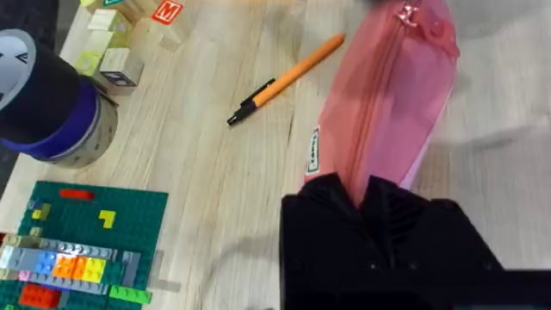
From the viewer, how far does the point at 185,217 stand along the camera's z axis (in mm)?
291

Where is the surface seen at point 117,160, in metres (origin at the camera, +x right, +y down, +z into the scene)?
(-0.163, 0.003, 0.329)

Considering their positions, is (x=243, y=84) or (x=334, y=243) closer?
(x=334, y=243)

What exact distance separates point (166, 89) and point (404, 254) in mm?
305

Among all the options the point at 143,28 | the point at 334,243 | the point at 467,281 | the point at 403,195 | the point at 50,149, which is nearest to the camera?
the point at 467,281

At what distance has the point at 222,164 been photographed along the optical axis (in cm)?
30.1

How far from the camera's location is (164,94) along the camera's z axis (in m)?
0.344

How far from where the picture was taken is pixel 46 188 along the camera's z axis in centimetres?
33.1

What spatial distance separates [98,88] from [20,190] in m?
0.140

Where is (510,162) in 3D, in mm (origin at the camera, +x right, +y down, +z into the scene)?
(187, 3, 247)

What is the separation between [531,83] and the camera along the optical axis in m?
0.263

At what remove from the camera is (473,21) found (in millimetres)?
293

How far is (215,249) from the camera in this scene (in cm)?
27.5

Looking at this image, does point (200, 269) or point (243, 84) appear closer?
point (200, 269)

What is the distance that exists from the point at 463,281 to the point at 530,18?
0.301m

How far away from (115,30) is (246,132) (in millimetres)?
204

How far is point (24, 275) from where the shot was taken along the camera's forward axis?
23.9 centimetres

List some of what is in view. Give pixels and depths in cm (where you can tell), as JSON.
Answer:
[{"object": "bag", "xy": [387, 103]}, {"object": "jar", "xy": [43, 107], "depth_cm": 27.3}, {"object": "orange pen", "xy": [288, 76], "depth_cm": 30.6}]
